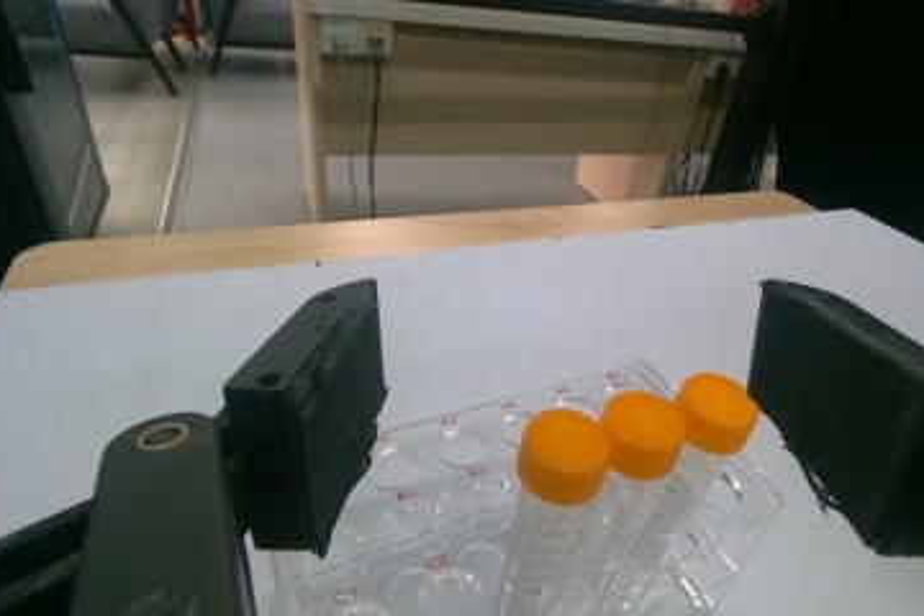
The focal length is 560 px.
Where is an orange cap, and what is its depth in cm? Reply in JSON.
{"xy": [560, 463], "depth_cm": 12.1}
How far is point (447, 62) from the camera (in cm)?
147.3
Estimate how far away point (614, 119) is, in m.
1.724
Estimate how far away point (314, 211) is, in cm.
172.5
